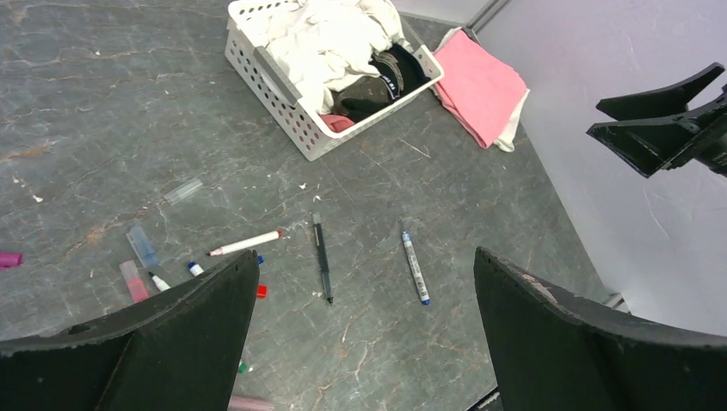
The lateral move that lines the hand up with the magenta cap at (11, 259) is 0.299 metres left.
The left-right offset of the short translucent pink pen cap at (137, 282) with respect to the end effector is 0.219 metres left.
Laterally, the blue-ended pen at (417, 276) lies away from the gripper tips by 0.072 metres right.
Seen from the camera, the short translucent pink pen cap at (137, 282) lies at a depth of 0.351 metres.
